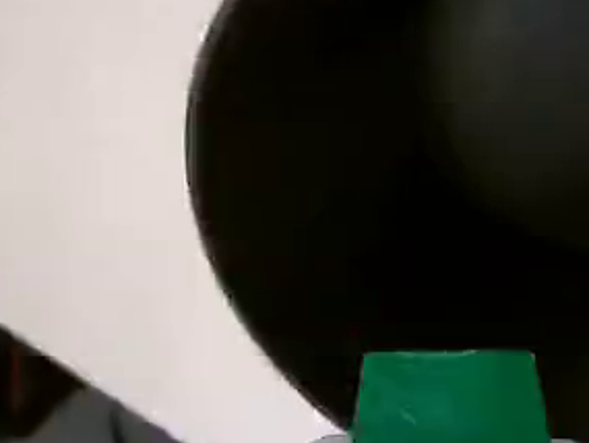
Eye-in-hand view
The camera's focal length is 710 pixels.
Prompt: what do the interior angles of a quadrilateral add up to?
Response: 360 degrees

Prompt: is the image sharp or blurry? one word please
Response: blurry

Prompt: Depth to the spot at 482,158, please. Report lengths in cm.
Response: 22.6 cm

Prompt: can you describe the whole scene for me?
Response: a big, dark object with a curved edge fills most of the right side, resting on or above a plain white surface. a green, flat-faced block shape pokes in at the bottom, with bits of something pale on either side of it. the lower left corner, past the edge of the white surface, is dark and grey and hard to make out.

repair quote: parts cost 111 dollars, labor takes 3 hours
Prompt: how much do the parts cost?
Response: the parts cost 111 dollars.

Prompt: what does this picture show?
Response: a close-up from a robot's wrist or gripper camera of a large round black object on a white surface, with a green block-like thing at the bottom edge.

Prompt: What's the straight distance from the spot at 443,52 over to the point at 373,75 (cm)?
Response: 2.5 cm

Prompt: distance from camera to the point at 373,75 (cm)?
Response: 21.0 cm

